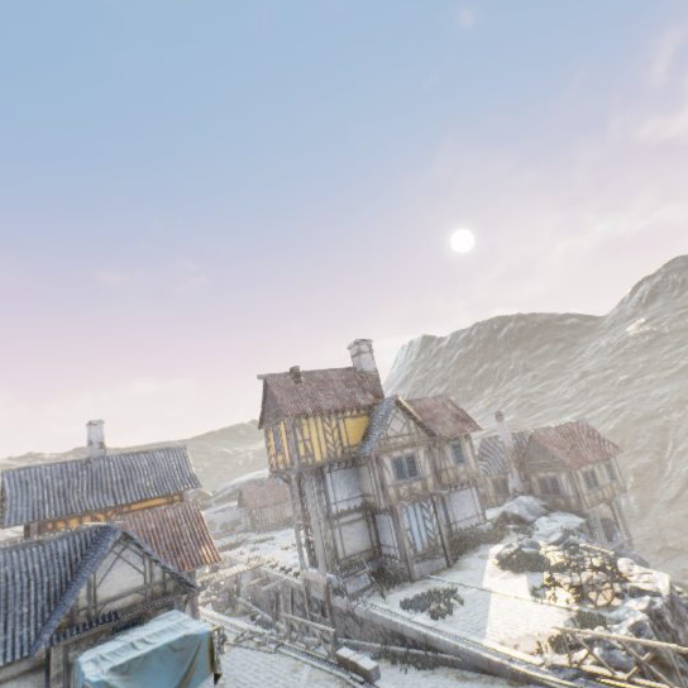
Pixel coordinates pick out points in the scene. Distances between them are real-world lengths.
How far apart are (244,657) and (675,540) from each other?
146ft

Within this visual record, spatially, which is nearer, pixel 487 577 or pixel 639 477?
pixel 487 577

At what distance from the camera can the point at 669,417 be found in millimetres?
60628

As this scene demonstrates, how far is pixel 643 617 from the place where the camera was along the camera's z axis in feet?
44.4

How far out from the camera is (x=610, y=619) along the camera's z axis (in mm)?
14110

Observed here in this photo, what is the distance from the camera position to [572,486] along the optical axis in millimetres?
29958

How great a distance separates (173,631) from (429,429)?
16.8 meters

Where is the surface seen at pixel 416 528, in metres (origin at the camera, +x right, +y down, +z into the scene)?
(4.15, 10.75, 23.16)

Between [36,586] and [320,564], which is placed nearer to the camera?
[36,586]

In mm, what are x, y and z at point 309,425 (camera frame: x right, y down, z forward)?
(-2076, 4989, 23725)

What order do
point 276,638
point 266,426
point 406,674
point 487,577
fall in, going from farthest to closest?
point 266,426 > point 487,577 > point 276,638 > point 406,674

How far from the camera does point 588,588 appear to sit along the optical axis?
55.1ft

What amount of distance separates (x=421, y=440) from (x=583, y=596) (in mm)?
10875

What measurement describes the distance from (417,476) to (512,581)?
6.95 m

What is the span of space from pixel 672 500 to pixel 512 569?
3883cm

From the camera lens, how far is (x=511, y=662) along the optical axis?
12663 millimetres

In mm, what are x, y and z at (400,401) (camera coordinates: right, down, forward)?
(3389, 3685, 24591)

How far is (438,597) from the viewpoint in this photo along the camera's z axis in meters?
18.9

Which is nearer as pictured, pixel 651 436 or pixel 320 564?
pixel 320 564

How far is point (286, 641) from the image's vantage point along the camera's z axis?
16.9 m

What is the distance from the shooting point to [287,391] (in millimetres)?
24963

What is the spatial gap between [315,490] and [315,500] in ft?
2.07

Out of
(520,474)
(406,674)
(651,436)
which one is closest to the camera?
(406,674)
